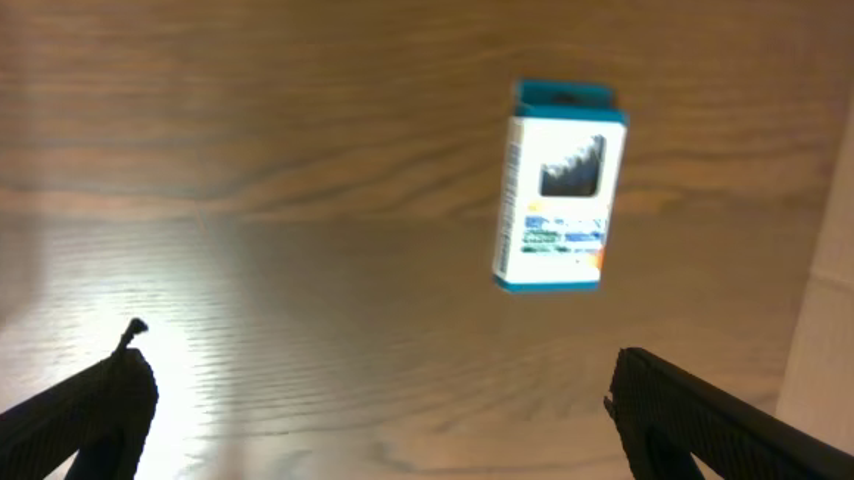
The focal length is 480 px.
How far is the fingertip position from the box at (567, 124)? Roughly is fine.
28 cm
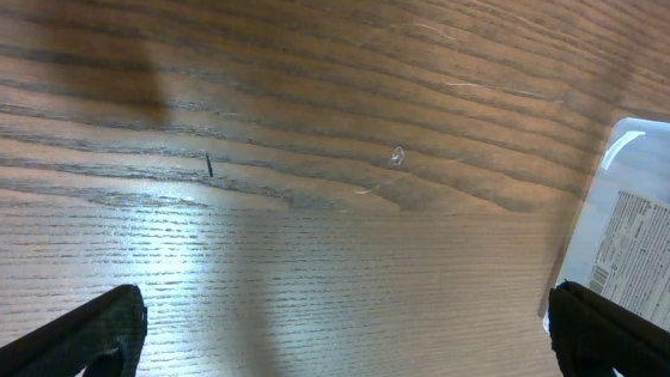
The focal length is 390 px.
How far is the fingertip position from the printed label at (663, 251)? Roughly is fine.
20 cm
